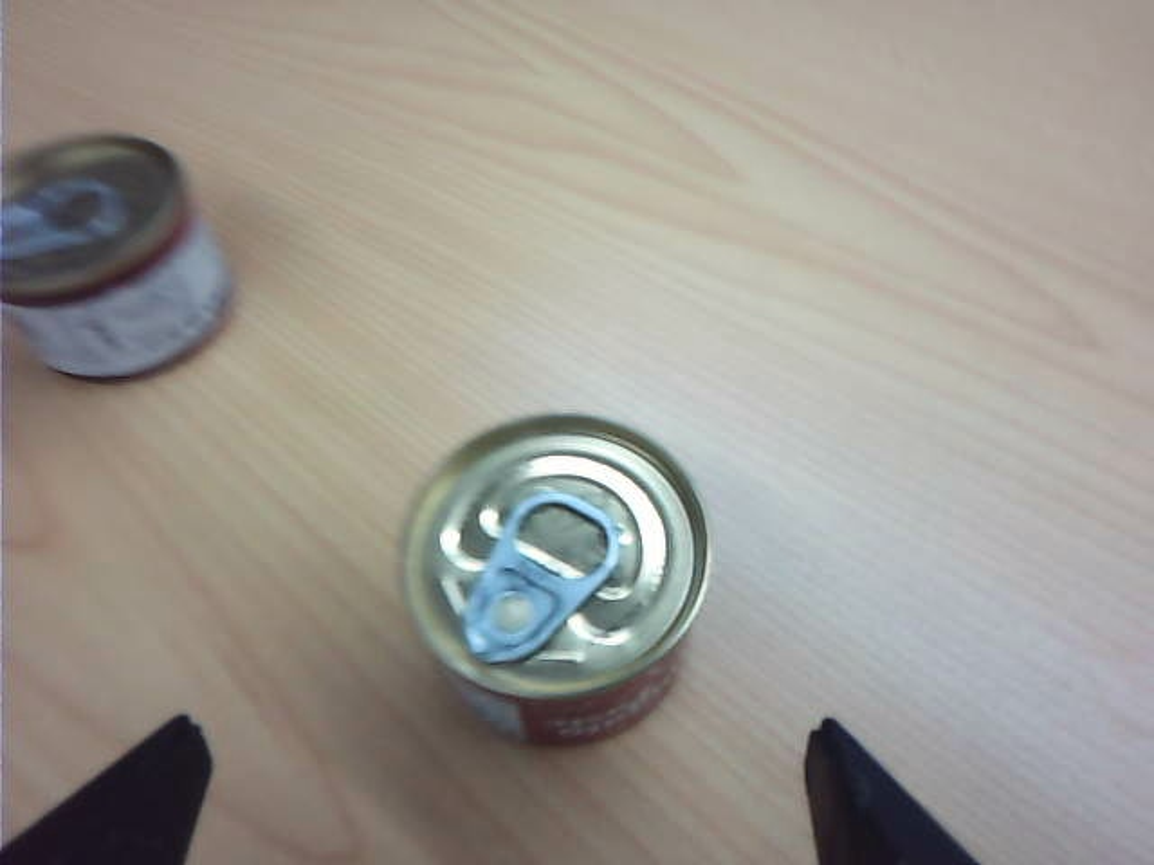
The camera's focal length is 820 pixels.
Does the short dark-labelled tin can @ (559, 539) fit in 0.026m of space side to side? no
